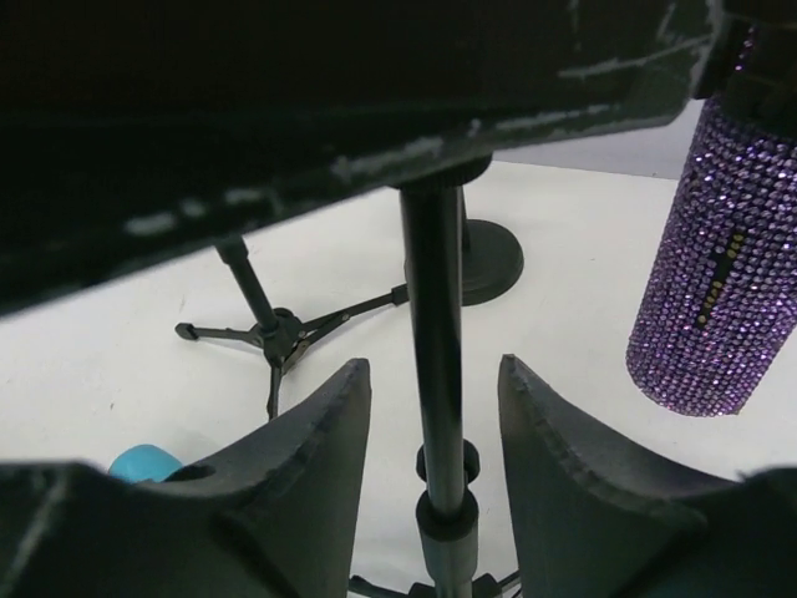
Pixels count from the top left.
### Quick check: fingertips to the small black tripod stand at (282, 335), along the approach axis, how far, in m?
0.157m.

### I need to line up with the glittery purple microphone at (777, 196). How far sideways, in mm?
68mm right.

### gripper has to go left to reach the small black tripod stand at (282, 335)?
Yes.

